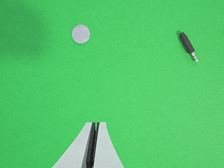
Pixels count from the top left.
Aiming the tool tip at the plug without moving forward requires 10.8 cm to the right and 4.1 cm up.
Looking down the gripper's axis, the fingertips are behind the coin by 15.0 cm.
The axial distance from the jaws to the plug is 12.7 cm.
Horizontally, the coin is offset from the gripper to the left.
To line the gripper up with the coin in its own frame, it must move 5.4 cm up.
